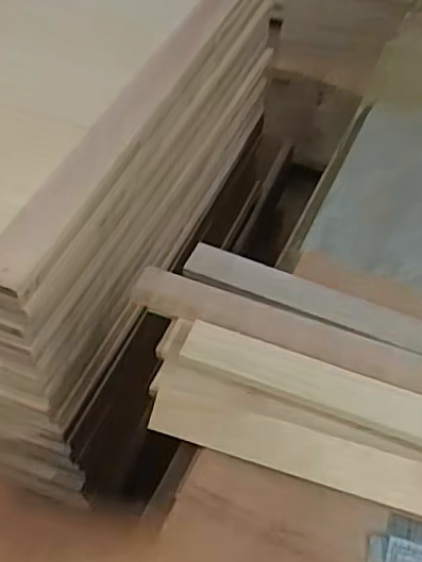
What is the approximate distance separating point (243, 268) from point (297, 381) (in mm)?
96

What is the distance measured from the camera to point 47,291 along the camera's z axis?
14.95 inches

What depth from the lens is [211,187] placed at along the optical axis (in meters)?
0.654

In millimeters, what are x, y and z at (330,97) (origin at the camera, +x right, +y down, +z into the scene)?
(256, -395, 1342)

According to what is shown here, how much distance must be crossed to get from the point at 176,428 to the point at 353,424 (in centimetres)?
9.4

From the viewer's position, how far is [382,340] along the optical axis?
36.9 cm

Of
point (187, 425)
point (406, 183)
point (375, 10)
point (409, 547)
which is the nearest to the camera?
point (409, 547)

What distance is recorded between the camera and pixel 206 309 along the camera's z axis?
375 millimetres

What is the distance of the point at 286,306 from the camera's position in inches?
15.19

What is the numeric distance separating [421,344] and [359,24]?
1.087 meters

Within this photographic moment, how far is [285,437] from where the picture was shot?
331 millimetres

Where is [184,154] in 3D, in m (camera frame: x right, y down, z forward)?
(-0.022, -0.108, 0.539)

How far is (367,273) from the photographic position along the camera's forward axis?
42.6 centimetres

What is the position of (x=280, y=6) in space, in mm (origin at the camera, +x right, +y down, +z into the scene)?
(156, -618, 1413)

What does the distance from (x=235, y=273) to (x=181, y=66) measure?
0.175 m

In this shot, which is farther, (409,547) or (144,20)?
(144,20)

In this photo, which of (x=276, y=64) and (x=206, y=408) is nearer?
(x=206, y=408)

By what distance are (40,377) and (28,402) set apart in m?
0.031

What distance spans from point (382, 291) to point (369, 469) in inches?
5.17

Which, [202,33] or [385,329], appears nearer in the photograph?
[385,329]

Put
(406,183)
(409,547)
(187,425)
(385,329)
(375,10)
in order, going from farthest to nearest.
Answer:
(375,10), (406,183), (385,329), (187,425), (409,547)

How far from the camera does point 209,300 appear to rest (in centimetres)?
37.8

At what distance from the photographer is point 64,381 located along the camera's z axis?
17.60 inches
